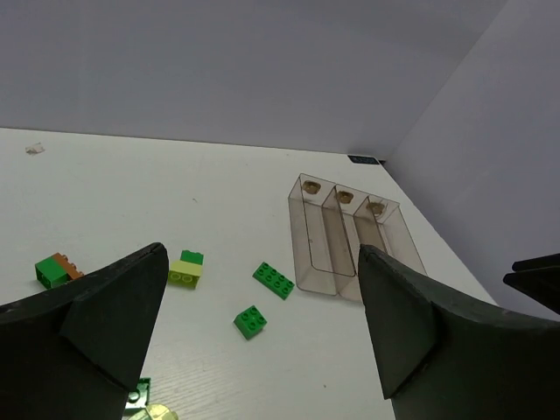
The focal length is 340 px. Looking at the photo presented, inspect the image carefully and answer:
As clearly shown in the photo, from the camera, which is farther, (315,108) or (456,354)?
(315,108)

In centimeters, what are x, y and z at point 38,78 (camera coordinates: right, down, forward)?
(-36.3, -20.9, 52.5)

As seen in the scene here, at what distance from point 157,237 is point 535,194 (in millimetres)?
765

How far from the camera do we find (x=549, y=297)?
0.398 meters

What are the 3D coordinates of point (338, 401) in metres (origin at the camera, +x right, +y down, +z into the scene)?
(0.087, 0.251, 0.455)

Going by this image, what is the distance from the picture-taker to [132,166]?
0.609m

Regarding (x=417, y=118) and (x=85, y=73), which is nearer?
(x=85, y=73)

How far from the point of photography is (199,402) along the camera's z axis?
0.392 m

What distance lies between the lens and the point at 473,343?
6.2 centimetres

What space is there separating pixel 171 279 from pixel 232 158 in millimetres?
337

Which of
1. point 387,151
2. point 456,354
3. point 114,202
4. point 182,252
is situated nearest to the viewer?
point 456,354

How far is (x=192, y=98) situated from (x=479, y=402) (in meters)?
0.668

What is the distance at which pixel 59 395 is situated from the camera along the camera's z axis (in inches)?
3.07

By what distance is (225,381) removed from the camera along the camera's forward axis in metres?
0.419

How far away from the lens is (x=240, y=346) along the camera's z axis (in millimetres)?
457

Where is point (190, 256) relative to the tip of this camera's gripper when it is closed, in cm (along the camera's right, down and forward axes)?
(-11.2, 4.5, 33.7)

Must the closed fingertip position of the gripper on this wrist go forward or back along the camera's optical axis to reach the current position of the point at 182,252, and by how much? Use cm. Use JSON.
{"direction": "forward", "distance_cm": 34.0}

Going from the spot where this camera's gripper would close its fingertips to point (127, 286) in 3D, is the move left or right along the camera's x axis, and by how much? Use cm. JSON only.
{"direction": "left", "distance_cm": 4.2}

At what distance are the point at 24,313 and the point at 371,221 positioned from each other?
73.8 centimetres

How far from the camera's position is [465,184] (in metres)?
0.847

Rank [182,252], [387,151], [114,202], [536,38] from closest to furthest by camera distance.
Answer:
[182,252]
[114,202]
[536,38]
[387,151]

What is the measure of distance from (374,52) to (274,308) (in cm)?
57.4

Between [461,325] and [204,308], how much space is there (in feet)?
1.455

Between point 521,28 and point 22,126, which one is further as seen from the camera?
point 521,28

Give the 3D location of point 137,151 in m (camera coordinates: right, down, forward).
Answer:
(-0.253, -0.115, 0.639)

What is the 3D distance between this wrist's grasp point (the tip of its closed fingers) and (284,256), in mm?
456

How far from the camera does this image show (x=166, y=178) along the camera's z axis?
62.0 cm
